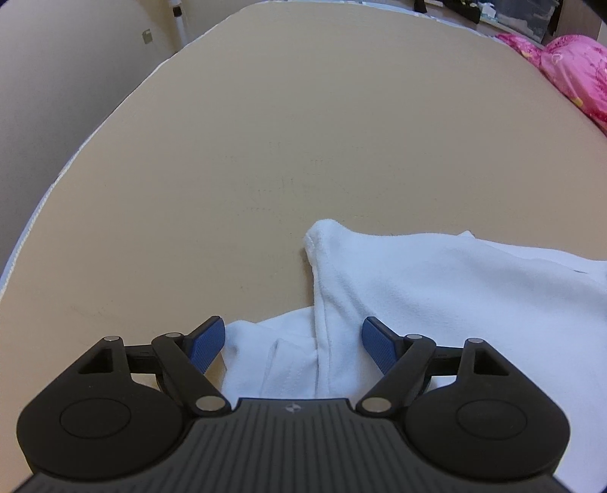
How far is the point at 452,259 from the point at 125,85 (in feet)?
5.598

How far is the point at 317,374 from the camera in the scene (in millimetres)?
148

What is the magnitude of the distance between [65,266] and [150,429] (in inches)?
10.07

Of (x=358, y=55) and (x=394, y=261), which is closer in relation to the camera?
(x=394, y=261)

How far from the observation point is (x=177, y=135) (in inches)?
11.52

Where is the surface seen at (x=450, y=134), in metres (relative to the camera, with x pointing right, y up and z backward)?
(0.189, 0.154, -0.285)

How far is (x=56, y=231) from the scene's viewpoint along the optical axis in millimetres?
233

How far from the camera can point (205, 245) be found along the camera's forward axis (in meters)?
0.214

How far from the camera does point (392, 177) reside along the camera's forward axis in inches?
9.64

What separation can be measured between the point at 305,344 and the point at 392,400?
0.313 ft

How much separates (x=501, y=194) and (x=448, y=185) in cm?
7.1

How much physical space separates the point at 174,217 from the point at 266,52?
40.7 centimetres

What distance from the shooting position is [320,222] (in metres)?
0.198

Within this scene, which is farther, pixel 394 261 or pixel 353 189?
pixel 353 189

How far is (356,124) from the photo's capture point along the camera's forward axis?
288 mm

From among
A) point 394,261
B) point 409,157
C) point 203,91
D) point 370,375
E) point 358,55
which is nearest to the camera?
point 370,375

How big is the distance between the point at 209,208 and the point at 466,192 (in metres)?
0.244

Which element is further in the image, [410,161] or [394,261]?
[410,161]

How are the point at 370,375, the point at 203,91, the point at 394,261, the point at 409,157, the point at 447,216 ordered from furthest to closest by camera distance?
the point at 203,91 → the point at 409,157 → the point at 447,216 → the point at 394,261 → the point at 370,375

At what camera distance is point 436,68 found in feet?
1.313

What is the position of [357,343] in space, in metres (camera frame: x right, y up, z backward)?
(0.035, -0.048, -0.153)

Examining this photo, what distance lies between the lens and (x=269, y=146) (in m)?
0.271

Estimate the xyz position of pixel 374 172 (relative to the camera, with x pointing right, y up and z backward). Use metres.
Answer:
(0.073, 0.082, -0.249)
